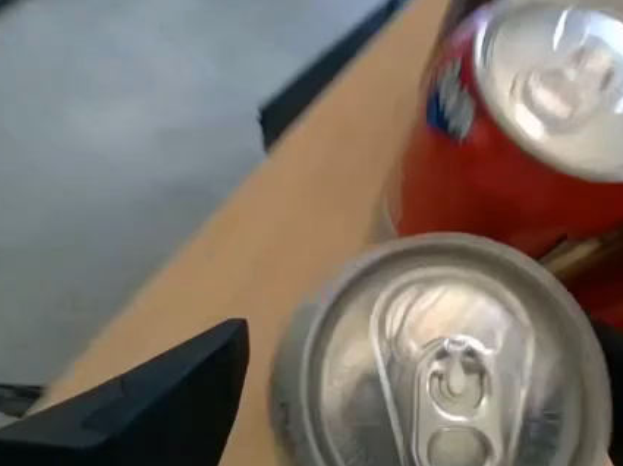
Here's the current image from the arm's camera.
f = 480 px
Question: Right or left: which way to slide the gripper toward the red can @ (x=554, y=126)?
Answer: Right, that's it.

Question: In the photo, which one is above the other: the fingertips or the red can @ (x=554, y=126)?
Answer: The red can @ (x=554, y=126) appears above the fingertips in the photo.

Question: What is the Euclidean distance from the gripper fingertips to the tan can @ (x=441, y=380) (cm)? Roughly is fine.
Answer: My estimate: 3 centimeters.

